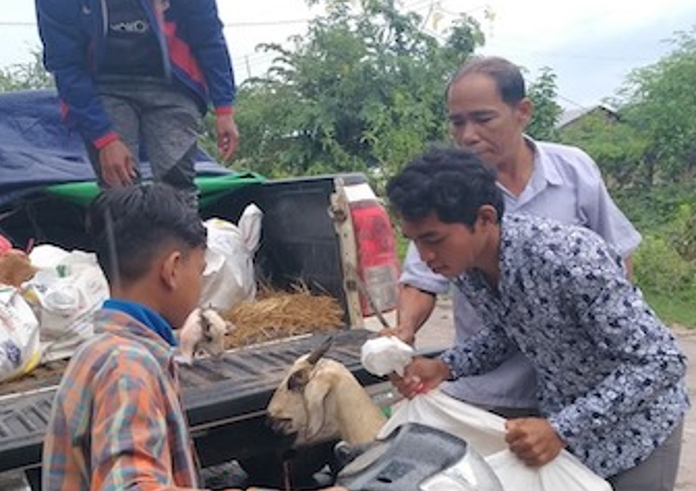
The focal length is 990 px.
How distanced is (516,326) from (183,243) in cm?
99

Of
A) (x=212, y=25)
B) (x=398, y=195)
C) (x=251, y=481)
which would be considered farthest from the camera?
(x=212, y=25)

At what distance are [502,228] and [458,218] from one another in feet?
0.55

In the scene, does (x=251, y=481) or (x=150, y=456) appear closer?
(x=150, y=456)

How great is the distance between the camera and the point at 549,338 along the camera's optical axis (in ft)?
7.94

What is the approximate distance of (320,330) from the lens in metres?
4.18

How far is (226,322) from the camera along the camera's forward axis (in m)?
4.18

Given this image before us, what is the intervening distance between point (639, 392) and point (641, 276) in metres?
9.51

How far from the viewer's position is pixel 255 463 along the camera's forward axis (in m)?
3.74

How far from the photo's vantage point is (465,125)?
2.97m

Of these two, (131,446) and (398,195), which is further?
(398,195)

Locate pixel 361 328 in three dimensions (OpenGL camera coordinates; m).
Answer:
(0.06, -0.35, -4.19)

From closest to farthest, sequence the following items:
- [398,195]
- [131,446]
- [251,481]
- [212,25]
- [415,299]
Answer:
[131,446], [398,195], [415,299], [251,481], [212,25]

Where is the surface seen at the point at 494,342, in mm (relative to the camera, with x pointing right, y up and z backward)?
(406, -273, -2776)

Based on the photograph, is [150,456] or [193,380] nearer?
[150,456]

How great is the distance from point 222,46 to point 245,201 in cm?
76

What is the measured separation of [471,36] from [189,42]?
13841mm

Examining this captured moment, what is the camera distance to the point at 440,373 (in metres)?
2.75

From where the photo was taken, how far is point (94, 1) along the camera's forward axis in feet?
13.8

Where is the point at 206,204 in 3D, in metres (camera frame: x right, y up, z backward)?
(-0.69, 0.20, -4.81)

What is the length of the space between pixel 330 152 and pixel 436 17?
10.5 feet

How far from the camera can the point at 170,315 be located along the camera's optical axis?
1931 millimetres

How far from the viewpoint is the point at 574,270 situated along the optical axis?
2.28 metres
